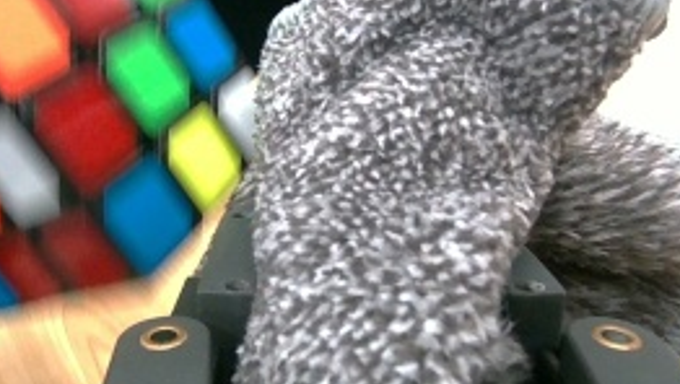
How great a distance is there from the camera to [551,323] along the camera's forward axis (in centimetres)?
7.4

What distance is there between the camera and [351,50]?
3.00 inches

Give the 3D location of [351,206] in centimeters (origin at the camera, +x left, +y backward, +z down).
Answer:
(-0.1, -6.9, 0.2)

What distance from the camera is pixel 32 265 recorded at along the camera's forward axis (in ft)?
0.347

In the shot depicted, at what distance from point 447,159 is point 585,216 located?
0.117 feet

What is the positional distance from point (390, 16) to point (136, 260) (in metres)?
0.070

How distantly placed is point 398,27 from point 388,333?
0.040m

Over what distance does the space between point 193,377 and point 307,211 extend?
23 mm

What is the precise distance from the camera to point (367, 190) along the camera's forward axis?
0.229 feet

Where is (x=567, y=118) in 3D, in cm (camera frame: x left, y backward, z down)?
(-3.1, -8.0, -1.0)

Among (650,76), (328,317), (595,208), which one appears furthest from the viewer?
(650,76)

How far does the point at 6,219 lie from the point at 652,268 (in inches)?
4.43

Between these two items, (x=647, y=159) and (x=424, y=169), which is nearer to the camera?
(x=424, y=169)

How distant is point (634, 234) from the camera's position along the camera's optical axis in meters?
0.094

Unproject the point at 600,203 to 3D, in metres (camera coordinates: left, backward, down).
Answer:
(-0.042, -0.094, 0.002)

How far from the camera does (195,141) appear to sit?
0.406 ft

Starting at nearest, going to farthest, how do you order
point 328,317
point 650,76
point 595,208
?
point 328,317 < point 595,208 < point 650,76

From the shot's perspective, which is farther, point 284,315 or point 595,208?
point 595,208

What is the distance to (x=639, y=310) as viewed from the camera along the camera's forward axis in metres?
0.098

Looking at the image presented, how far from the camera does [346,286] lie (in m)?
0.064

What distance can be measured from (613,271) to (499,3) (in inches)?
2.03

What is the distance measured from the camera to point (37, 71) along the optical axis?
9.4 cm

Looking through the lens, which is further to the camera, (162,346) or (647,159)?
(647,159)
